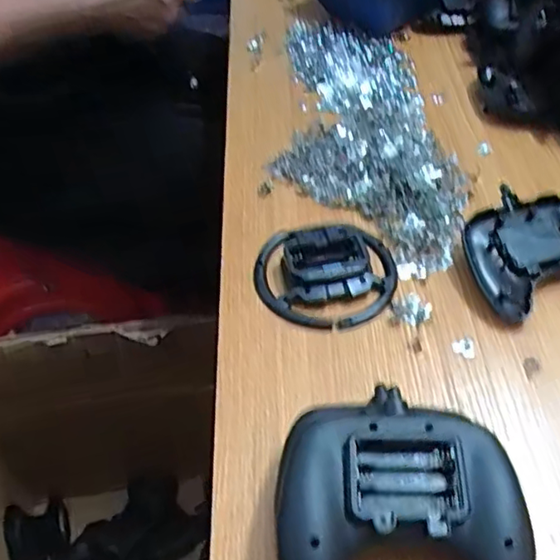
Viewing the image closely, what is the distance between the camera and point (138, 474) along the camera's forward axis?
1.039 metres

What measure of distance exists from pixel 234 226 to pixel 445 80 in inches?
12.04

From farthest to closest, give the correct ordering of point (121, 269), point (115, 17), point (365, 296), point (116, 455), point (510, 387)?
1. point (116, 455)
2. point (121, 269)
3. point (115, 17)
4. point (365, 296)
5. point (510, 387)

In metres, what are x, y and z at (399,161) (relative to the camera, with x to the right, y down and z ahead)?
(0.102, -0.100, 0.514)

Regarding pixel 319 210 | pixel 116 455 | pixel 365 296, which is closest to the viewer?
pixel 365 296

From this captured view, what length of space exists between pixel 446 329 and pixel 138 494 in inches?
31.15

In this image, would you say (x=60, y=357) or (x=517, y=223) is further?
(x=60, y=357)

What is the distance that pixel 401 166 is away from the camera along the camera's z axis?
510 millimetres

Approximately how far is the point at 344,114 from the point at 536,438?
1.191 feet

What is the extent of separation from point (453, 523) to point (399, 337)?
0.504 ft

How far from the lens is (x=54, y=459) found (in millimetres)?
959

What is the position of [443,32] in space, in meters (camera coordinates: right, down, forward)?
(0.191, -0.288, 0.702)

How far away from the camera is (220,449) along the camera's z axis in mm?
369

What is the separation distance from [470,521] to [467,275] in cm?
20.9

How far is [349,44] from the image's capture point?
26.37 inches

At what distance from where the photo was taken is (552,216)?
0.472 metres

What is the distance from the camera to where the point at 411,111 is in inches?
23.38

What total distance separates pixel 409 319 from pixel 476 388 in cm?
6.7

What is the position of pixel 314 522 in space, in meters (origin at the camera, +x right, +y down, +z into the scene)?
(0.017, 0.112, 0.285)

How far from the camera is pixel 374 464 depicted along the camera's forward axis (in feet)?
1.008

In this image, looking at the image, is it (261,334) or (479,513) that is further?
(261,334)

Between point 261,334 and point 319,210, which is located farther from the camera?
point 319,210

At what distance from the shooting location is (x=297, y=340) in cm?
42.3
